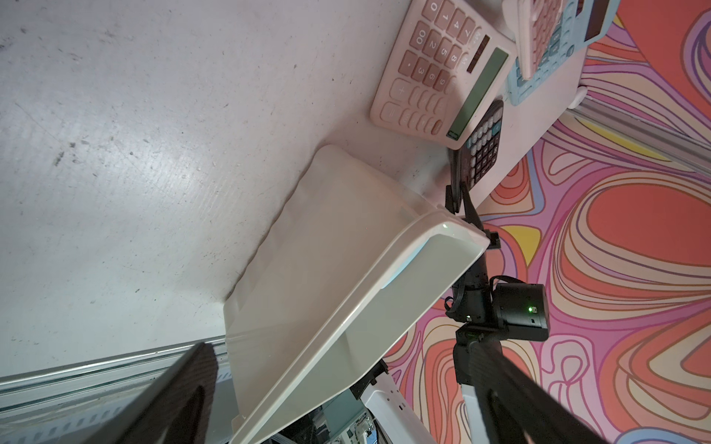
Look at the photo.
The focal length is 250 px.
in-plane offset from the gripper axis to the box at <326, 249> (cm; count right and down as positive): -2.4, 2.3
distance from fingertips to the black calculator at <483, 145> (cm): 41.5
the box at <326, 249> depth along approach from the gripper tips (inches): 4.2
